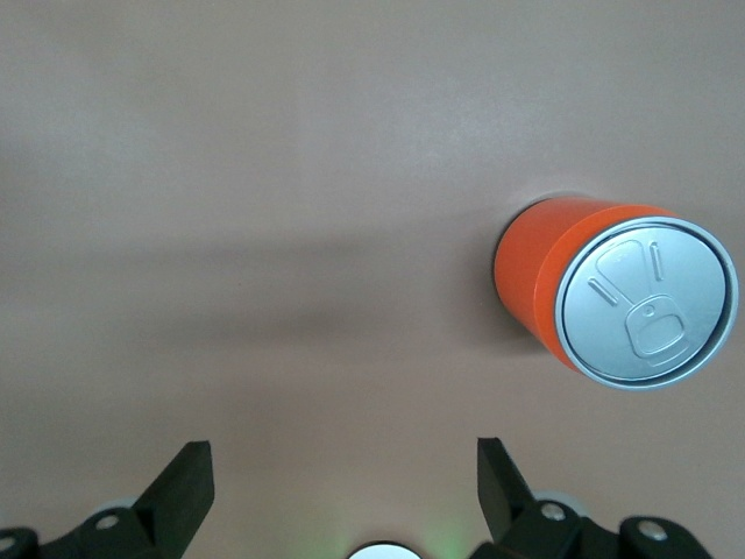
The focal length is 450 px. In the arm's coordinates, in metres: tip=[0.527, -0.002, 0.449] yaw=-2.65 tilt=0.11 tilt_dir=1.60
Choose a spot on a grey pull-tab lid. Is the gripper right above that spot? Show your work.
Grey pull-tab lid: pixel (647, 294)
Spot straight below the gripper: (380, 255)
Offset right in the picture ≈ 0.249 m
Offset up in the picture ≈ -0.008 m
Picture right, in the arm's axes = (cos(yaw), sin(yaw)) = (cos(-2.65), sin(-2.65)) = (-0.882, -0.472)
Picture up, in the arm's axes = (-sin(yaw), cos(yaw)) = (0.472, -0.882)
Move = offset right * picture right + offset up * picture up = 0.249 * (-0.882, -0.472) + (-0.008) * (0.472, -0.882) = (-0.223, -0.110) m
Goal = tip + move = (0.527, -0.002) + (-0.223, -0.110) = (0.304, -0.112) m
Distance to move = sqrt((-0.223)^2 + (-0.110)^2) = 0.249 m
Lined up (within 0.02 m)? 0.249 >= 0.02, so no
